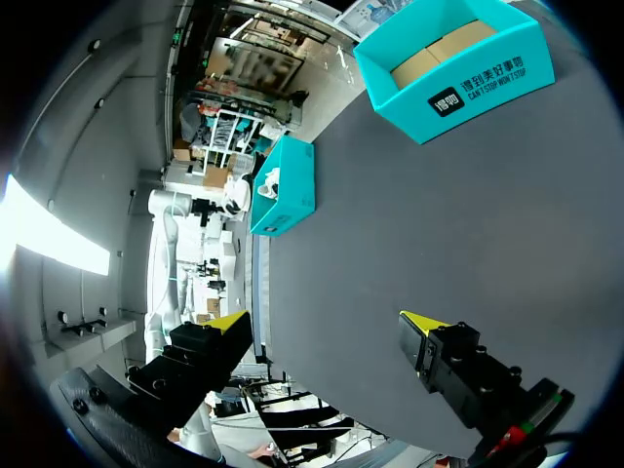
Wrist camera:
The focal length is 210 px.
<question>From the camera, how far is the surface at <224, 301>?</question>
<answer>That's 408.7 centimetres.</answer>
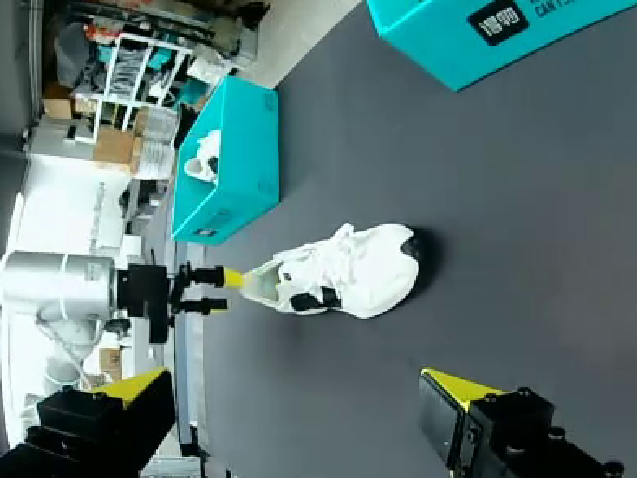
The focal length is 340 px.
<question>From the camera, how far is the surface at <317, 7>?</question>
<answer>That's 223.5 centimetres.</answer>
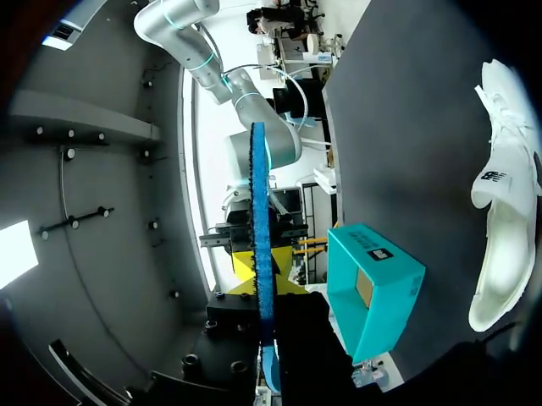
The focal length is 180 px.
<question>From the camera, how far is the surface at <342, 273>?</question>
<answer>That's 64.4 centimetres.</answer>
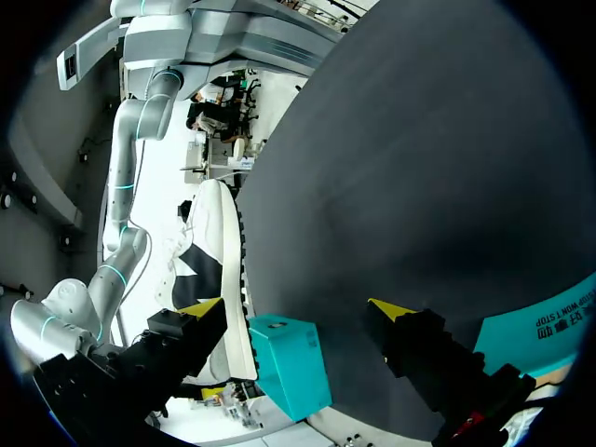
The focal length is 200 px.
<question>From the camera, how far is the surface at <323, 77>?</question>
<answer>That's 40.5 centimetres.</answer>
